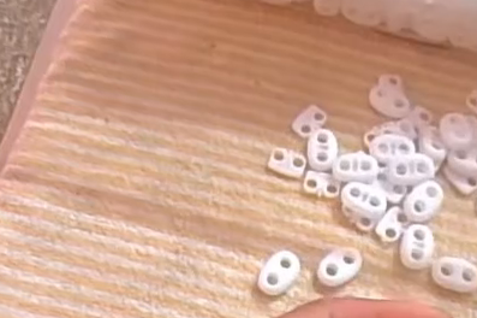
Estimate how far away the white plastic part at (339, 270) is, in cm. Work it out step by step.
Endpoints: (317, 267), (361, 267)
Real span ≈ 2.0 cm
Span in the image = 361 - 317 = 44 px
Focal length ≈ 720 px
Distance = focal length × real span / span in the image = 720 × 2.0 / 44 = 32.7 cm
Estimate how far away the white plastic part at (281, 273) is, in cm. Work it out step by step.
Endpoints: (295, 254), (261, 292)
Real span ≈ 2.4 cm
Span in the image = √((295 - 261)² + (292 - 254)²) = 51 px
Distance = focal length × real span / span in the image = 720 × 2.4 / 51 = 33.9 cm
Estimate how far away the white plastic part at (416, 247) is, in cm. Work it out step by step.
Endpoints: (416, 224), (416, 270)
Real span ≈ 2.2 cm
Span in the image = 270 - 224 = 46 px
Distance = focal length × real span / span in the image = 720 × 2.2 / 46 = 34.4 cm
